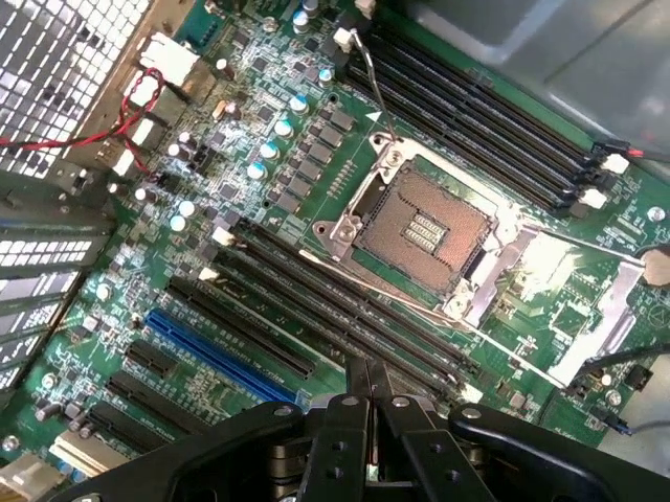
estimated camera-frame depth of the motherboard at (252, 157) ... 22.1 cm
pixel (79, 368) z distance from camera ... 22.7 cm
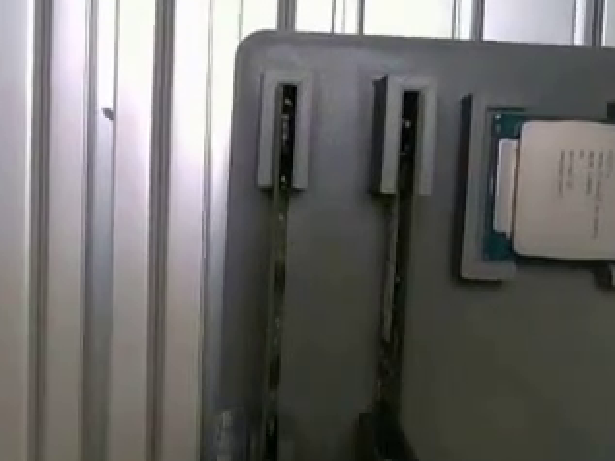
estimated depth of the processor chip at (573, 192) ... 23.7 cm
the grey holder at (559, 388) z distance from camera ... 25.6 cm
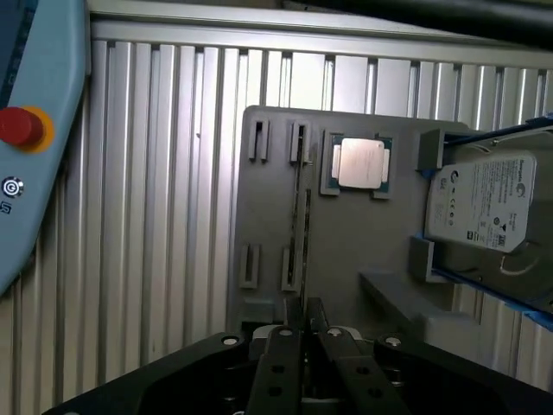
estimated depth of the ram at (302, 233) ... 31.0 cm
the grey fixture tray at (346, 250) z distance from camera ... 31.2 cm
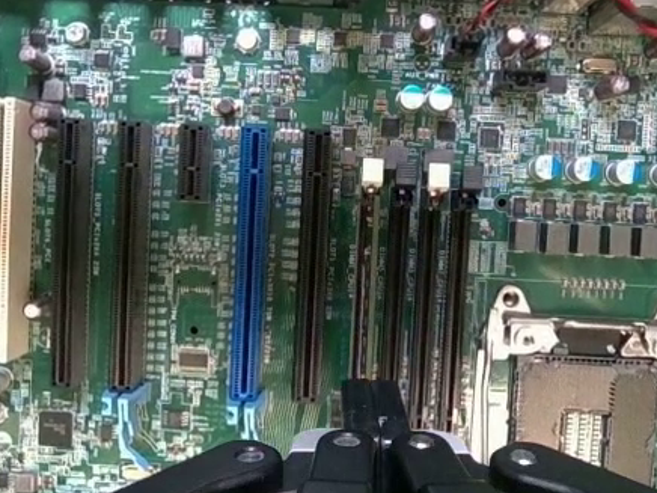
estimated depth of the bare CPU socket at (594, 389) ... 20.3 cm
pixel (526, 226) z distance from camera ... 19.6 cm
